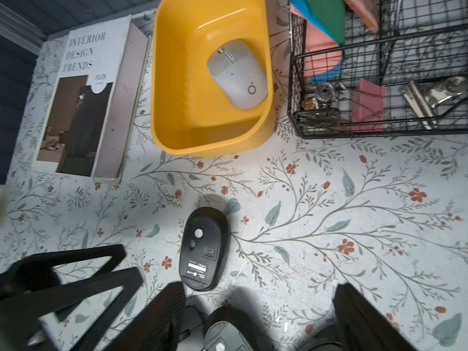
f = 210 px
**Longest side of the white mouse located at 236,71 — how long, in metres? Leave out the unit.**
0.096

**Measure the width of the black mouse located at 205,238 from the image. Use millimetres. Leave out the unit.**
59

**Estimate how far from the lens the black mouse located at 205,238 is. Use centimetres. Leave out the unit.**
25.8

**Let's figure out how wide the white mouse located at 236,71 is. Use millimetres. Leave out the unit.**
59

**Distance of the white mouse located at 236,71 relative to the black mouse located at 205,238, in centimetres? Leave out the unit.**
20.4

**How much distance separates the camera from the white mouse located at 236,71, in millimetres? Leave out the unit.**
272

